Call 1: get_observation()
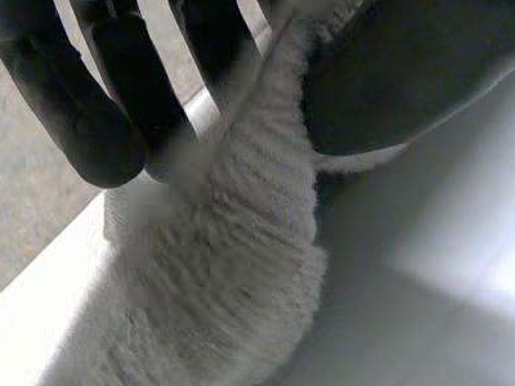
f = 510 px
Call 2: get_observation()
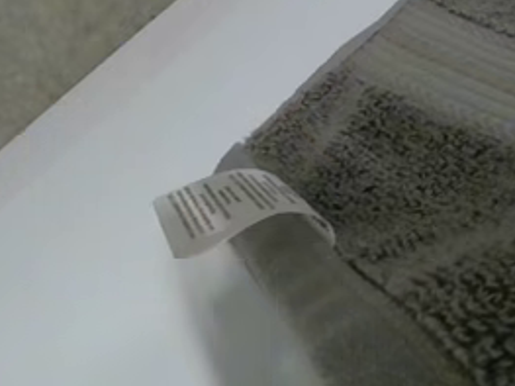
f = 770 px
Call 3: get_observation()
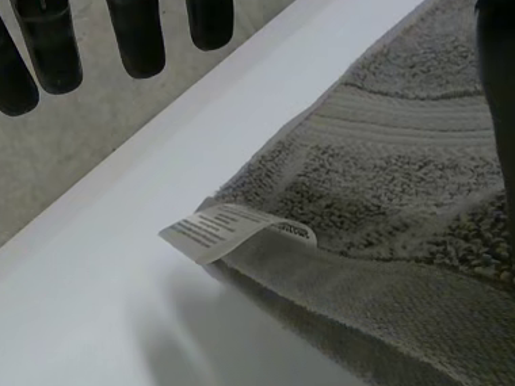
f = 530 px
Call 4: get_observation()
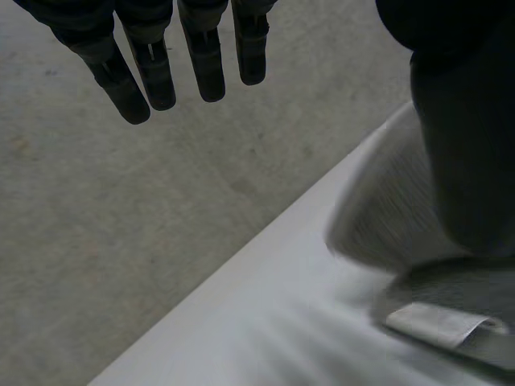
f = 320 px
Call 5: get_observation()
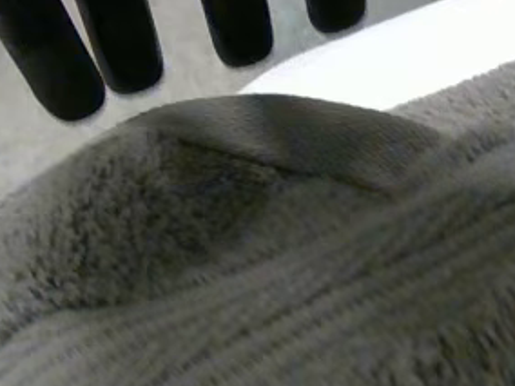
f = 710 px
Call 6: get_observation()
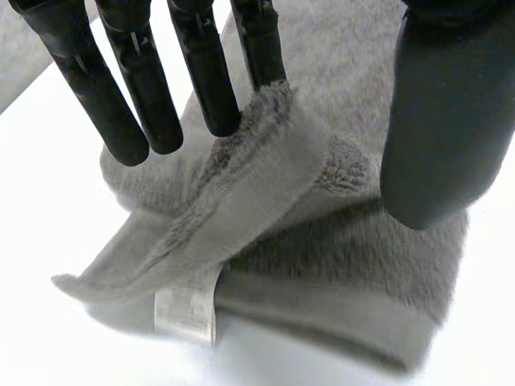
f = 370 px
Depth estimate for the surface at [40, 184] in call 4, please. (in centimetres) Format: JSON {"result_cm": 55.6}
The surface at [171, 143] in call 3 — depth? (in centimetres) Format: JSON {"result_cm": 49.2}
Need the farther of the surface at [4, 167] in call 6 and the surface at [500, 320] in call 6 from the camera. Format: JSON {"result": "surface at [4, 167] in call 6"}
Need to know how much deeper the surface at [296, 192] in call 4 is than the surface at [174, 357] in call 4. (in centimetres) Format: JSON {"result_cm": 29.7}
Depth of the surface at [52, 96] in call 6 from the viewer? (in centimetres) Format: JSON {"result_cm": 50.3}
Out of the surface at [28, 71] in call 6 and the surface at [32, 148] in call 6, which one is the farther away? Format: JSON {"result": "surface at [28, 71] in call 6"}
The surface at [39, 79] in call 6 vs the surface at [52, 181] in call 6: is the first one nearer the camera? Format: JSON {"result": false}
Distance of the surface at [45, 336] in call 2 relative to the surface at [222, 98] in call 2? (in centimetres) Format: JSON {"result_cm": 14.5}
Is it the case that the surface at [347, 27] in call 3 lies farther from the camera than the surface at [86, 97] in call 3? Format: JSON {"result": false}
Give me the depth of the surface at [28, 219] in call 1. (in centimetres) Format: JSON {"result_cm": 61.4}
